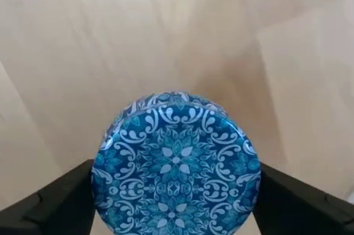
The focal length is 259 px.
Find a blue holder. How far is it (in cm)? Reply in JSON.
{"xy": [176, 174], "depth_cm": 8.7}
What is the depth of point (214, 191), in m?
0.088
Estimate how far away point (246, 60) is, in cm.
14.8
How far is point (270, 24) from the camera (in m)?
0.142
